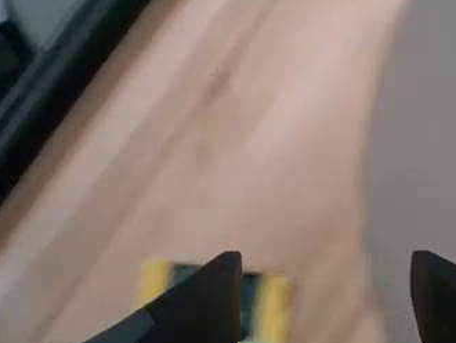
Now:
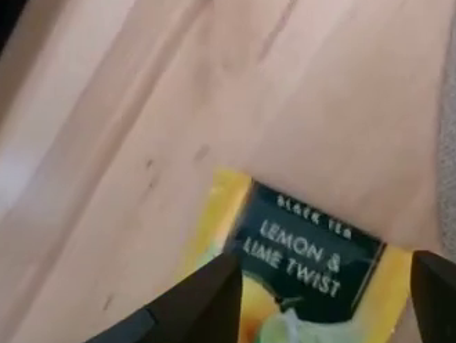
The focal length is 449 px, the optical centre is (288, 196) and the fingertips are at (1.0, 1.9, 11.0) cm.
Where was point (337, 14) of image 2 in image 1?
[294, 113]
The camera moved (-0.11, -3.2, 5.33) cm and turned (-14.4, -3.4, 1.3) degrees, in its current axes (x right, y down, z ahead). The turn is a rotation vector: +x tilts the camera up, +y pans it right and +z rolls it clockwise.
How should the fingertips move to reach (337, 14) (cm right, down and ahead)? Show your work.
Same point in image 1: (294, 113)
Lens distortion: small
With the camera's turn undone = (294, 113) rotated by (14.4, 3.4, -1.3) degrees = (319, -13)
Disparity in y = -13 - 14 = -27 px
Pixels from centre = -13 - 196 = -209 px
Depth = (focal length · move down - pixels from centre · move ahead) / disparity = (449 · (-3.2) - (-209) · 5.33) / (-27) = (-1436.8 - (-1113.97)) / (-27) = -322.83 / (-27) = 12.0 cm
Right of the camera = (x - centre x) · depth / focal length = (337 - 288) · 12.0 / 449 = 1.3 cm
Down from the camera = (y - centre y) · depth / focal length = (14 - 196) · 12.0 / 449 = -4.9 cm
From the fingertips = (right, down, depth) - fingertips = (1.3, -4.9, 12.0) - (1.0, 1.9, 11.0) = (0.3, -6.8, 1.0) cm
Between the fingers? no
